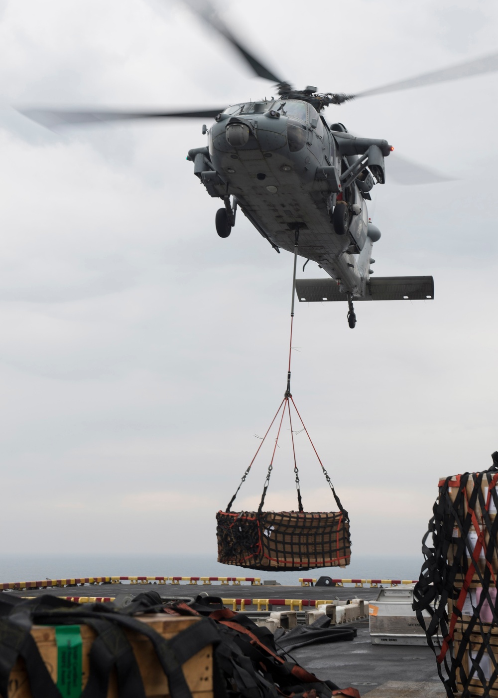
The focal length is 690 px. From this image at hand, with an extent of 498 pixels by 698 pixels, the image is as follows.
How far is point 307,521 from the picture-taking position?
1661cm

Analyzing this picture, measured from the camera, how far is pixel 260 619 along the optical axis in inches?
610

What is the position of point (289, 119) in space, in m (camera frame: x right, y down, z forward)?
(0.91, -5.13, 15.58)

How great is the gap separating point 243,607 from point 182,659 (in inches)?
747

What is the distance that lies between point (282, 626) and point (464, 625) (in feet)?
32.3

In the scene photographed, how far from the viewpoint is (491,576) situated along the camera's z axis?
269 inches

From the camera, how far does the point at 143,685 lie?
4.03m

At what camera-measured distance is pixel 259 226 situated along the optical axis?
18531mm

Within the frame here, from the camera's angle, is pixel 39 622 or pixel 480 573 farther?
pixel 480 573

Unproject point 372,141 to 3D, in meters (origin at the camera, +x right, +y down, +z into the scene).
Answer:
(3.24, -5.45, 18.23)

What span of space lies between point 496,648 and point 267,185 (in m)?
12.0

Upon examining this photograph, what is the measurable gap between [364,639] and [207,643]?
493 inches

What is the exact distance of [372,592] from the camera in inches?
1262

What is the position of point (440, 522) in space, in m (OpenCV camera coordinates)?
(2.03, 1.84, 7.36)

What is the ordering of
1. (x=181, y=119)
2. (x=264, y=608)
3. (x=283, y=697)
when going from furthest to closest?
(x=264, y=608)
(x=181, y=119)
(x=283, y=697)

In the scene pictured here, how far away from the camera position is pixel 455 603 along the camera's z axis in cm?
713

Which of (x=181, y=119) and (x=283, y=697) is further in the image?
(x=181, y=119)

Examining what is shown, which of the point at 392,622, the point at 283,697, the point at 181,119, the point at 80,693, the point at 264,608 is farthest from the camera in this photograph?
the point at 264,608

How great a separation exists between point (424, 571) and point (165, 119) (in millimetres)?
13039

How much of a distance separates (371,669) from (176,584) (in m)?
28.5

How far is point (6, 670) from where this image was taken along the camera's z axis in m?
3.58

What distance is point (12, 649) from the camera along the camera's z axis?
368 cm

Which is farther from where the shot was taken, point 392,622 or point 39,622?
point 392,622
